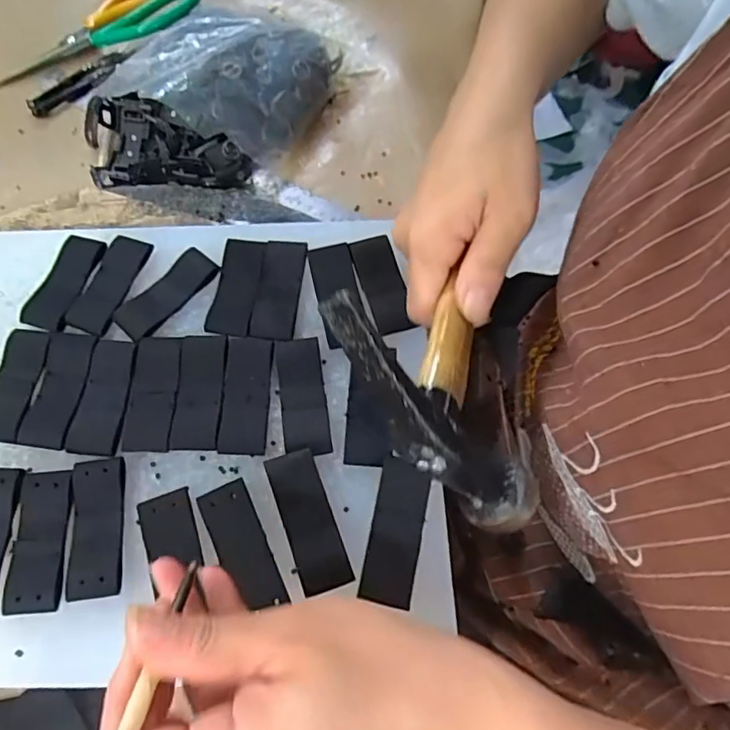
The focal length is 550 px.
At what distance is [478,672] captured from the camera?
19.1 centimetres

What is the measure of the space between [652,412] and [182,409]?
0.222 m

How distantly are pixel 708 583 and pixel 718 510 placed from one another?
30 millimetres

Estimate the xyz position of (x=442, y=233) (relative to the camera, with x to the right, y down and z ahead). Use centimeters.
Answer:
(3.7, -6.4, 26.7)

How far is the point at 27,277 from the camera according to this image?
330 millimetres

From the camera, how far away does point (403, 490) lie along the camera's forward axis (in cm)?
27.6

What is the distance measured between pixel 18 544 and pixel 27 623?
1.45 inches

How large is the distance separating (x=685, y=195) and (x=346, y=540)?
20.9 centimetres

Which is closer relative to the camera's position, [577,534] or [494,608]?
[577,534]

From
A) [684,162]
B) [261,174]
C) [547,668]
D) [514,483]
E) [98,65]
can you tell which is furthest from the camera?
[98,65]

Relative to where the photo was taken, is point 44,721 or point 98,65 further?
point 98,65

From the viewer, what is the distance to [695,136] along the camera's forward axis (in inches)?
8.72

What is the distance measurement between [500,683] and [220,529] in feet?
0.463

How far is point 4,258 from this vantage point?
33.8 cm

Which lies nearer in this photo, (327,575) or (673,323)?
(673,323)

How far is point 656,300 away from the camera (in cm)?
23.1

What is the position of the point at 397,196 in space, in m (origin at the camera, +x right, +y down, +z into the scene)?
(0.023, -0.124, 0.401)

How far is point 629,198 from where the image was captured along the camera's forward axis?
0.243 m

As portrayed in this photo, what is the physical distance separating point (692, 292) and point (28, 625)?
323mm

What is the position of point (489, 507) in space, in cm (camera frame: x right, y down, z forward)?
(5.6, 6.4, 25.6)

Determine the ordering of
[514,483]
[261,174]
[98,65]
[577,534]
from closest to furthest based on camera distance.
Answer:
1. [514,483]
2. [577,534]
3. [261,174]
4. [98,65]

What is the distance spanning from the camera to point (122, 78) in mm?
410

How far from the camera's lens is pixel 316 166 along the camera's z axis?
16.25 inches
